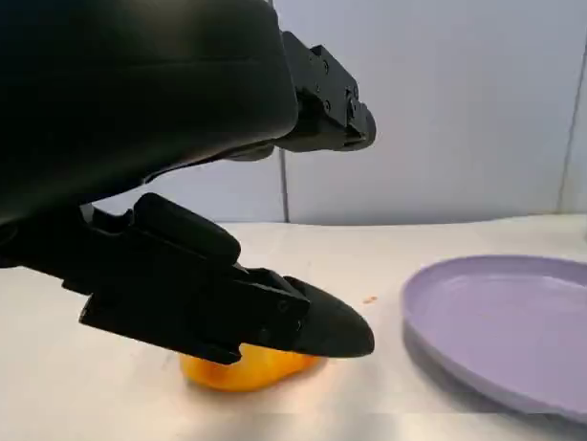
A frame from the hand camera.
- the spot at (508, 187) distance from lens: 18.8 inches
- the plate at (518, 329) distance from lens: 10.0 inches
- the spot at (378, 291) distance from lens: 12.9 inches
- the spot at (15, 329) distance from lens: 12.3 inches
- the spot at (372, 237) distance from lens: 17.5 inches
